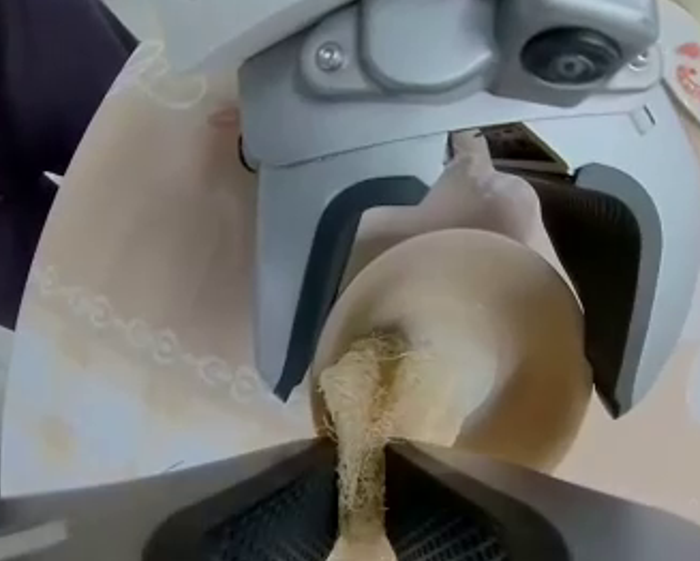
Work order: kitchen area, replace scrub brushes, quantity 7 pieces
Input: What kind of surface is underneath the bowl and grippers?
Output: A pale, patterned tabletop or table covering
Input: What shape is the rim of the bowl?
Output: Round
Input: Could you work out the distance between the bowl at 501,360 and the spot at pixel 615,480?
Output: approx. 173 millimetres
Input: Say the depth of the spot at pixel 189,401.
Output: approx. 175 millimetres
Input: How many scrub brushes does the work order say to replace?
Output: The work order says to replace 7 pieces.
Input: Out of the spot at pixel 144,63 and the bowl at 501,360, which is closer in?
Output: the bowl at 501,360
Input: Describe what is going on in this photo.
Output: A gripper at the bottom of the view holds a straw-coloured, fibrous scrubber over a pale bowl. A second grey gripper with dark pads is on the far side of the bowl. Below them is a light surface with a printed pattern.
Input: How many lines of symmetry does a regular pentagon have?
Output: A regular pentagon has five lines of symmetry.
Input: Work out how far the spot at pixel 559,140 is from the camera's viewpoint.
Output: approx. 92 millimetres
